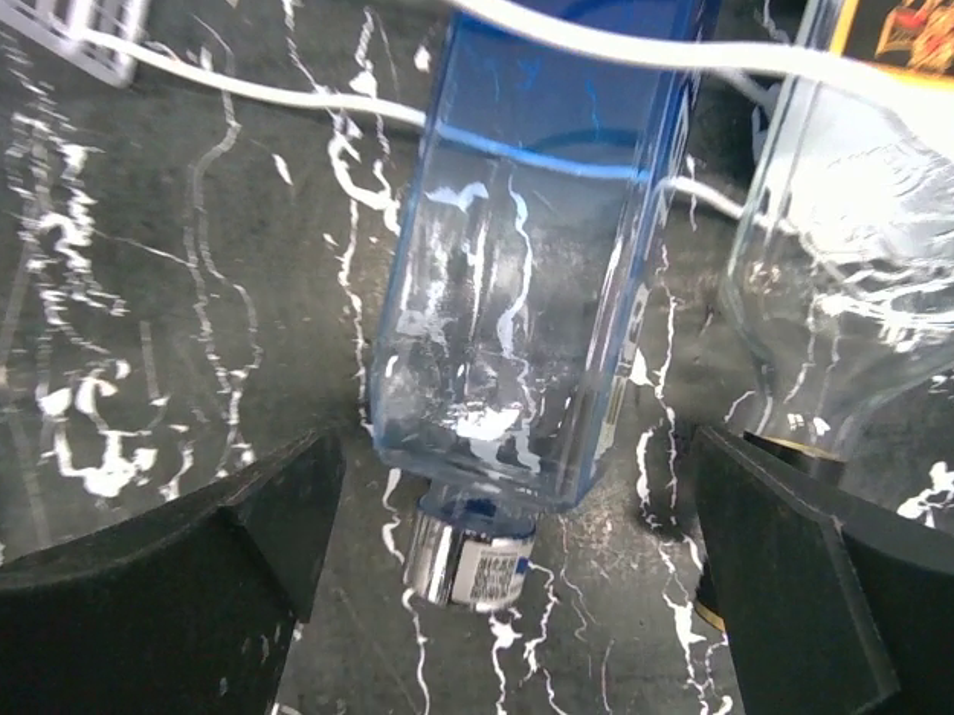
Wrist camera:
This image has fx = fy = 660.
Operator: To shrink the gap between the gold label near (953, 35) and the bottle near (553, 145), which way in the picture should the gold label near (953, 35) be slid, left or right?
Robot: Left
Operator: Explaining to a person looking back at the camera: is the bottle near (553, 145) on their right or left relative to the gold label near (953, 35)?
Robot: Right
